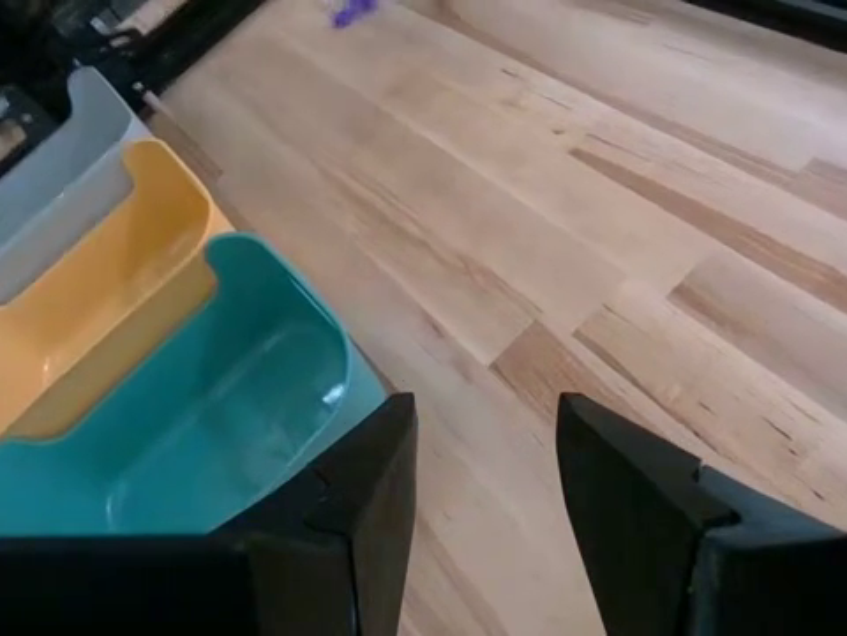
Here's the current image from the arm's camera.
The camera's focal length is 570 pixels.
Q: In a 1x2 grid whose cells are indexed by increasing x, which cell contains the teal tray at <251, 389>, column 0 or column 1? Return JSON.
A: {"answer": "column 0"}
Q: Is less or more of the orange tray at <25, 359> found on the photo's right half than on its left half? Return JSON.
A: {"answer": "less"}
